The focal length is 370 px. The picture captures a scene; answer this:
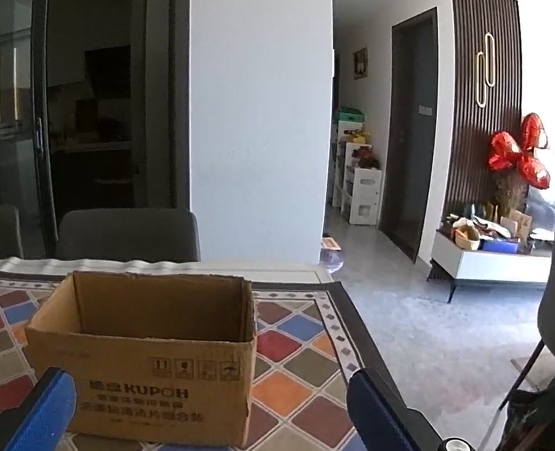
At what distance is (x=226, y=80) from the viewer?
55.20 inches

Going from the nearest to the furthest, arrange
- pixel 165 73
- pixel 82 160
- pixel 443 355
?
pixel 165 73 → pixel 443 355 → pixel 82 160

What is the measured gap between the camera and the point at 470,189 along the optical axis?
7.949 ft

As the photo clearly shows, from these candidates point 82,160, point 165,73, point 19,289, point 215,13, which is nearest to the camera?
point 19,289

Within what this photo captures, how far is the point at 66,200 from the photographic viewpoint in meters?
3.193

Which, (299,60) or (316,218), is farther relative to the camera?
(316,218)

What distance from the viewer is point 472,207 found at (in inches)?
93.14

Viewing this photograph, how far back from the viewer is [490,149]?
2326 millimetres

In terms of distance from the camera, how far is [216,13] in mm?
1311

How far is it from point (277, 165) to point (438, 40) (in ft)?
6.123

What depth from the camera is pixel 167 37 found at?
1.439 metres

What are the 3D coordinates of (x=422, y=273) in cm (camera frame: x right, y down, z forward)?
(114.1, 34.2, 269.6)

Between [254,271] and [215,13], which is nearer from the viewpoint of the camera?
[254,271]

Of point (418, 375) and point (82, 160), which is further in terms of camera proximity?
point (82, 160)

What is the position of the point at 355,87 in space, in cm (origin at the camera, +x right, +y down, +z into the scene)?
(98.9, -166.3, 417.5)

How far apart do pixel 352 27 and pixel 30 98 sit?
3.848 metres

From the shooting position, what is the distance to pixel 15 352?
43.8 cm

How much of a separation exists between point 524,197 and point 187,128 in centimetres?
241.5

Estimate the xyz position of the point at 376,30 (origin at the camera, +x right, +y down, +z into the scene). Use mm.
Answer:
(1123, -2069, 3444)

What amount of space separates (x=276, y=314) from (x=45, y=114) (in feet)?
4.904

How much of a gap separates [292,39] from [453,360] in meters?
1.690

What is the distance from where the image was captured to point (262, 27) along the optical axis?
1355mm

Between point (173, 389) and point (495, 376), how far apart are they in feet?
6.045
